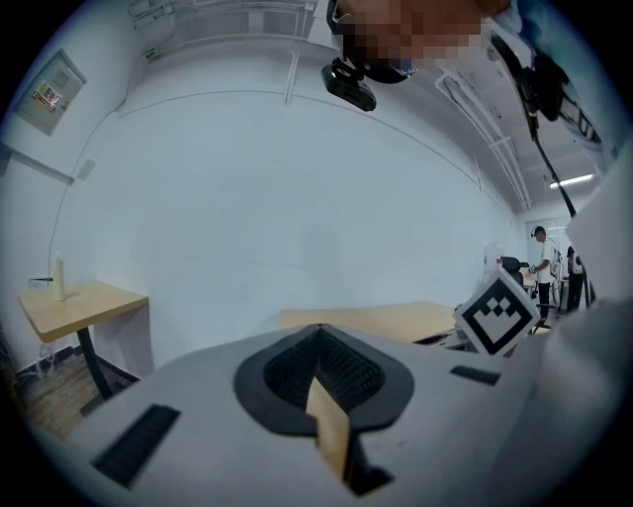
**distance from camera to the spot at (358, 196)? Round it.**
77 cm

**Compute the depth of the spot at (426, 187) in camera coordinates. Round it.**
88 cm

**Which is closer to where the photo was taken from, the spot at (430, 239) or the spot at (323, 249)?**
the spot at (323, 249)

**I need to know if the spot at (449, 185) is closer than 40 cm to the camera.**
no

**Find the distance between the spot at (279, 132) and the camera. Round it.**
64 cm

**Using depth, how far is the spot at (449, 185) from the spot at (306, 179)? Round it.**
121 cm

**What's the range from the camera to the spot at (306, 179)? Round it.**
70 cm

